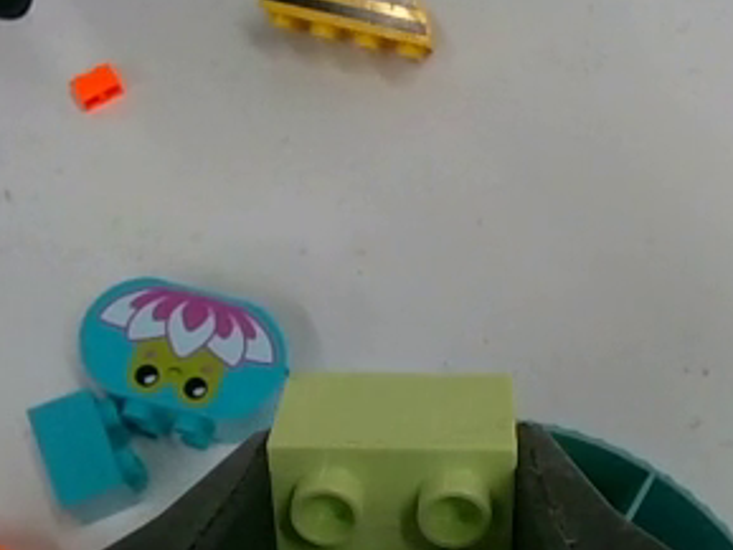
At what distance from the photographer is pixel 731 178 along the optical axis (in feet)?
1.216

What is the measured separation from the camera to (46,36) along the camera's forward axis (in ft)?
1.266

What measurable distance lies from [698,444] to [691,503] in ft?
0.356

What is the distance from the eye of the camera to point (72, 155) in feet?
1.201

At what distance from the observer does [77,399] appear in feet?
0.980

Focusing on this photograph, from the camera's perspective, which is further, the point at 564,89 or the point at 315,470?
the point at 564,89

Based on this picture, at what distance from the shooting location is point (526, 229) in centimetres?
35.9

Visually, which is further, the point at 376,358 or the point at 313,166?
the point at 313,166

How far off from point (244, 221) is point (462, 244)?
0.077m

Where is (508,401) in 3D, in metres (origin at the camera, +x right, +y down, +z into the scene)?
(0.020, 0.017, 0.136)

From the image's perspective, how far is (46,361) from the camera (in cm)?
33.6

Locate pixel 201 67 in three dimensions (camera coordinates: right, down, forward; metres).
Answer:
(-0.061, -0.077, 0.382)

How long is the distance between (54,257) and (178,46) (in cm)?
9.4

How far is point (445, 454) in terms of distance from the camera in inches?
4.93

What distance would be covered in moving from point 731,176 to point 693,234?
31 mm

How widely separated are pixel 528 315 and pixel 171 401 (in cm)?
12.5

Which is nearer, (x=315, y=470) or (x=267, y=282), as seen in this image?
(x=315, y=470)

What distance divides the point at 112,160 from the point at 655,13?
0.716ft

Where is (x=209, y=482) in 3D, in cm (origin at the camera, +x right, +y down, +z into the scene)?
(-1.9, 2.5, 12.2)

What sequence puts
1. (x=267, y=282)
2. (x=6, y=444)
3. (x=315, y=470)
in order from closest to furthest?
(x=315, y=470) → (x=6, y=444) → (x=267, y=282)

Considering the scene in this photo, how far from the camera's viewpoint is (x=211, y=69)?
0.382 metres

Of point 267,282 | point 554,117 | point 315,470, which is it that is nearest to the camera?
point 315,470

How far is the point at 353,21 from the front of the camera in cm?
36.5
